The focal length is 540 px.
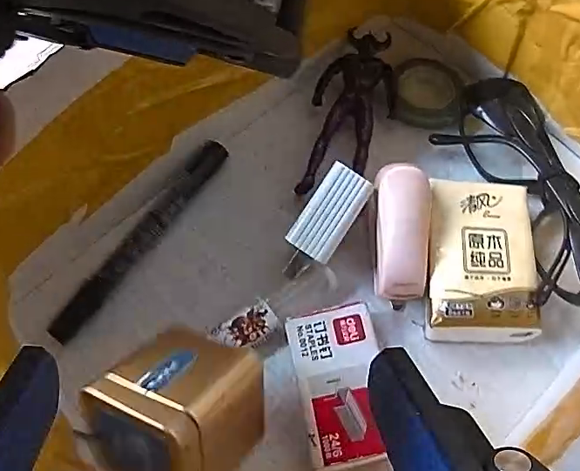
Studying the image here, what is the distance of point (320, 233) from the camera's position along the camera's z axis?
239 millimetres

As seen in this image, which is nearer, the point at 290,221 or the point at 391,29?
the point at 290,221

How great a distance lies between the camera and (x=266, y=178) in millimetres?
287

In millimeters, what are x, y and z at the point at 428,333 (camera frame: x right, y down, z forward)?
(63, 44, 236)

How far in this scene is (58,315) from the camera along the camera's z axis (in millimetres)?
252

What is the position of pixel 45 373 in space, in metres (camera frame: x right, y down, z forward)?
(-0.051, 0.030, 0.102)

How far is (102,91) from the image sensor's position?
219 millimetres

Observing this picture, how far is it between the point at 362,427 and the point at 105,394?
104 mm

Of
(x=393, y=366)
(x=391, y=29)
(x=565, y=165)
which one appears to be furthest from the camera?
(x=391, y=29)

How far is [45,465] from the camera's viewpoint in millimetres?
159

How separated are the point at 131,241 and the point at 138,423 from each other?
0.391 feet

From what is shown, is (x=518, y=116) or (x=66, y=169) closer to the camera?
(x=66, y=169)

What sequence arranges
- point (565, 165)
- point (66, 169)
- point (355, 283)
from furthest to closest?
point (565, 165) → point (355, 283) → point (66, 169)

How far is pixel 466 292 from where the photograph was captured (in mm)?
225

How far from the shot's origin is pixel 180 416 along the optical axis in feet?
0.564

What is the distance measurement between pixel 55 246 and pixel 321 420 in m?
0.158

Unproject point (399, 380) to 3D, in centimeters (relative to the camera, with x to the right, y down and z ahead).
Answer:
(2.3, 3.0, 10.7)

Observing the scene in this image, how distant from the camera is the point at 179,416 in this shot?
172 millimetres

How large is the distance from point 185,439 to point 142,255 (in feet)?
0.408

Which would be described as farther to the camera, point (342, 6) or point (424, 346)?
point (342, 6)

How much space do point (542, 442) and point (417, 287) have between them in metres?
0.090

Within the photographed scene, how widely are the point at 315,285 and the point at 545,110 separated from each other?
0.551ft

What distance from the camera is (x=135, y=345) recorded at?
250mm
